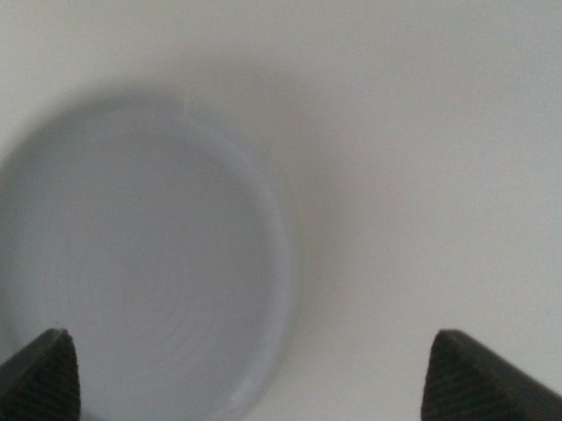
Looking at the image, how far left or right of the fingertips is the grey bowl at <131, 242>? Measure in cm.
5.3 cm left
How far forward until the jaws are level with the grey bowl at <131, 242>? Measure in cm.
~18.3 cm
